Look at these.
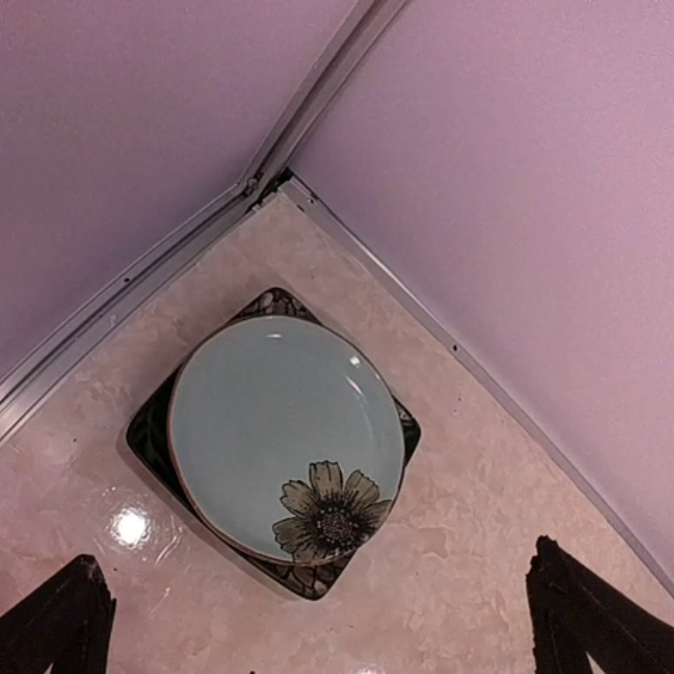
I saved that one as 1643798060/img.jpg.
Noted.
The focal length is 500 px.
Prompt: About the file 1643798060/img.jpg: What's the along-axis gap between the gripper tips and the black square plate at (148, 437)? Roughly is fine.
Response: 20 centimetres

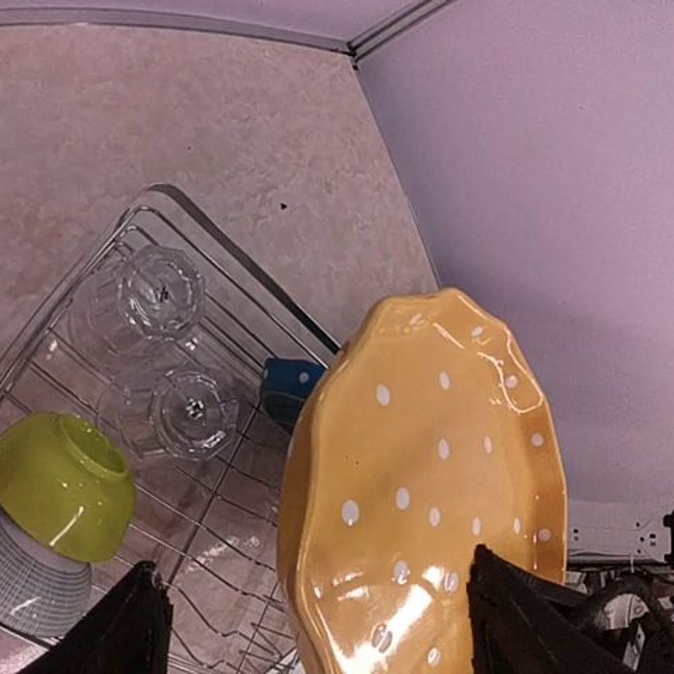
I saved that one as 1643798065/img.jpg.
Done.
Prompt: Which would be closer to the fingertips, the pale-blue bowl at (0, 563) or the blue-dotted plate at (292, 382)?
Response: the pale-blue bowl

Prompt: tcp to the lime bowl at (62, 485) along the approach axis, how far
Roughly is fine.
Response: 13 centimetres

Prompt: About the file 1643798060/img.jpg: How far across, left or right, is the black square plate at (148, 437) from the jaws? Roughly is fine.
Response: left by 11 centimetres

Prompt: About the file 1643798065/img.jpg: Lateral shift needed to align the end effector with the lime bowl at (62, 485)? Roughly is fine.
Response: left by 14 centimetres

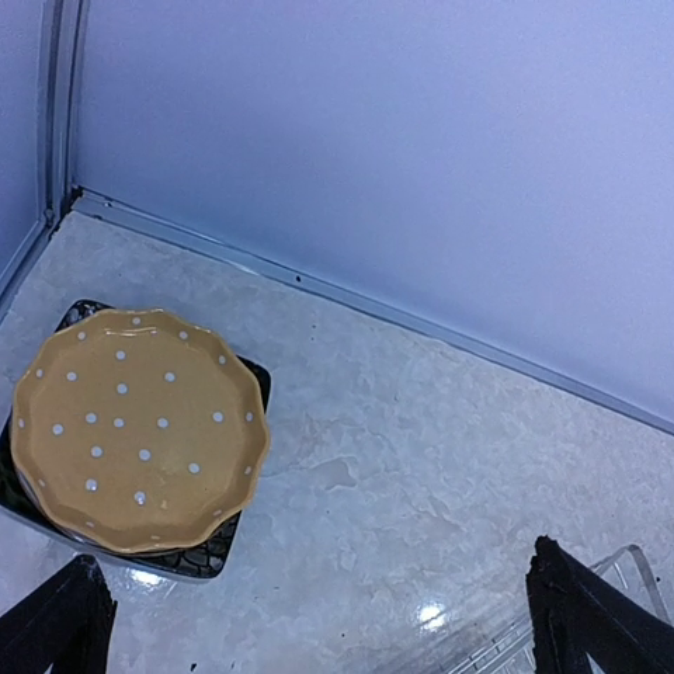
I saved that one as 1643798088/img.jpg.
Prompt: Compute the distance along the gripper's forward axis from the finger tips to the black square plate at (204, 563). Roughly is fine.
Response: 16 centimetres

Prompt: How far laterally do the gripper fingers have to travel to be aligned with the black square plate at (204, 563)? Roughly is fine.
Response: left by 8 centimetres

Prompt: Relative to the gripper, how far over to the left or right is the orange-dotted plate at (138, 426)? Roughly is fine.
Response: left by 13 centimetres

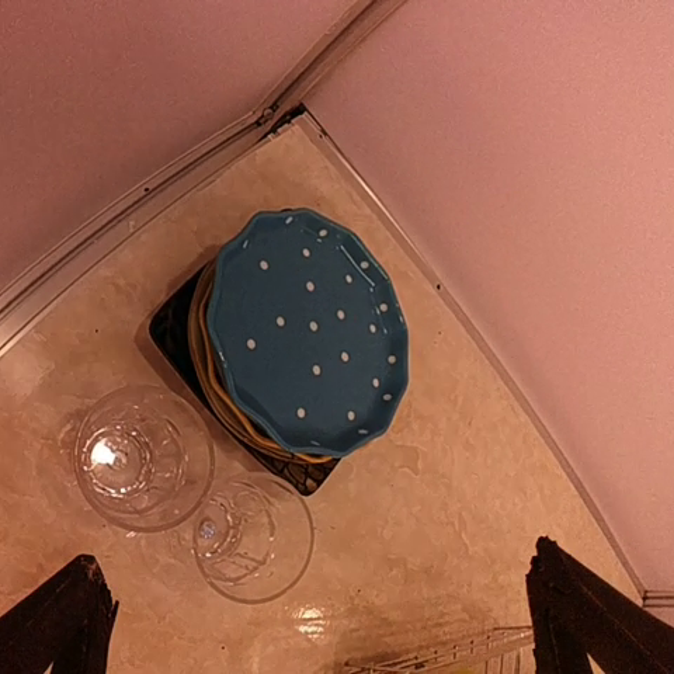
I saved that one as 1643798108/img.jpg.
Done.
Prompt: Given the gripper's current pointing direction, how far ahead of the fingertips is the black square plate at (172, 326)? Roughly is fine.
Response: 26 centimetres

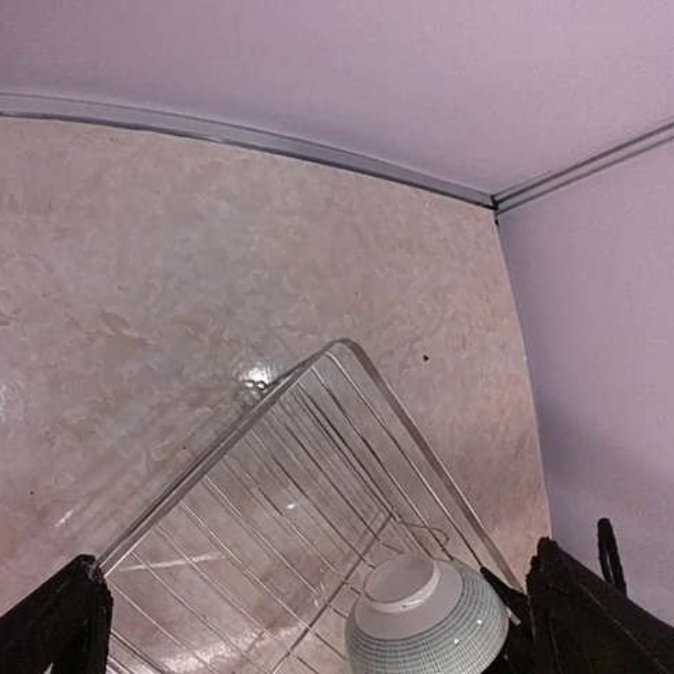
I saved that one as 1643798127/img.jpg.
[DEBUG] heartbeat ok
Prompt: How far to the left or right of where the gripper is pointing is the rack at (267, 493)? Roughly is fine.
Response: left by 4 centimetres

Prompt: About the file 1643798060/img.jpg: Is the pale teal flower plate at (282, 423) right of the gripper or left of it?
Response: left

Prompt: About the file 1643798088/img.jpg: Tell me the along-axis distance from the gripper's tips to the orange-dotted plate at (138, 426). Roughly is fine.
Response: 23 centimetres

